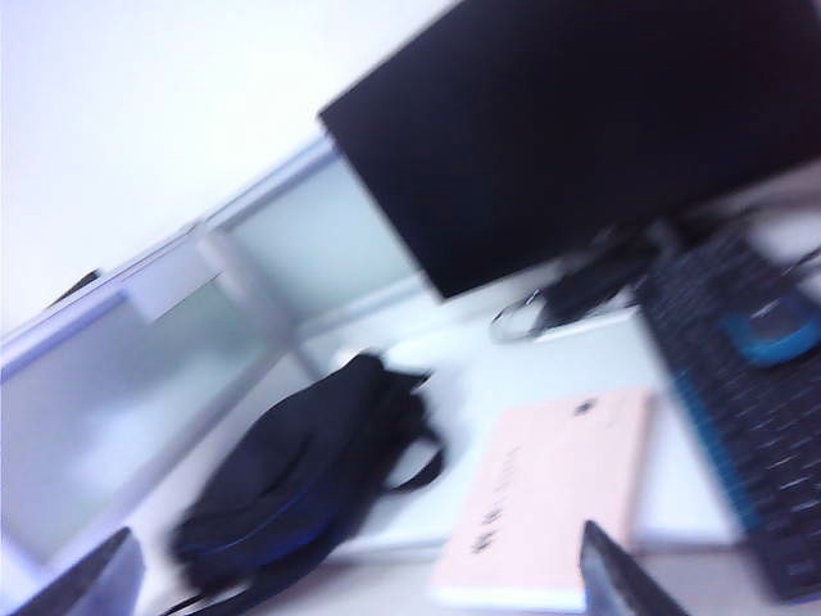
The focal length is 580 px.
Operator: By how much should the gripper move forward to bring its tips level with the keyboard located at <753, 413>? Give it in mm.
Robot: It's 267 millimetres.
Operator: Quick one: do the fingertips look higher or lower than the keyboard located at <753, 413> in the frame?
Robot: In the frame, the fingertips appear lower than the keyboard located at <753, 413>.
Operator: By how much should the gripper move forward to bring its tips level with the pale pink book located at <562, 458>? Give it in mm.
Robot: It's 307 millimetres.
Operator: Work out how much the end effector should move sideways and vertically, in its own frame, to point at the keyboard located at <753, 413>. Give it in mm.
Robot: The in-plane displacement from the gripper axis to the keyboard located at <753, 413> amounts to 249 millimetres right and 209 millimetres down.
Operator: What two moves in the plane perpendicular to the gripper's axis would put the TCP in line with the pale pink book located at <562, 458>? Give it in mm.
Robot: It's 129 millimetres right and 299 millimetres down in the gripper's frame.
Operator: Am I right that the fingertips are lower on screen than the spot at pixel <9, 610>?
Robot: No.
